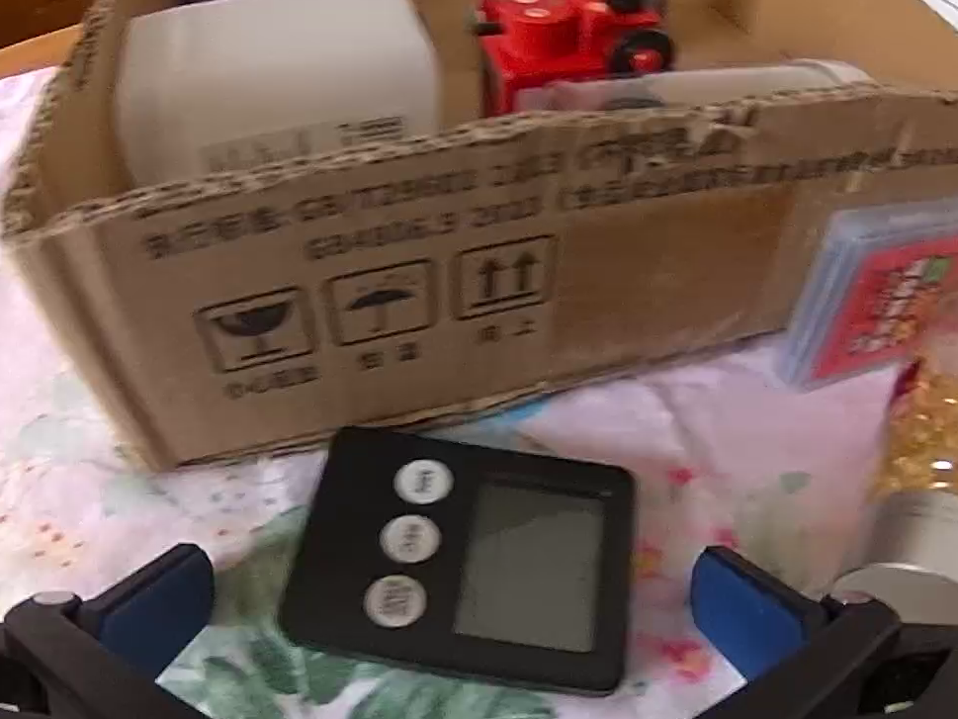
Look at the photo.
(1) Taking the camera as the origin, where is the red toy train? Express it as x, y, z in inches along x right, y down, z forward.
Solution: [1.1, -3.5, 7.0]
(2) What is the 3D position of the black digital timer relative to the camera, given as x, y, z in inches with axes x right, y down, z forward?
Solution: [0.1, 1.5, 5.8]
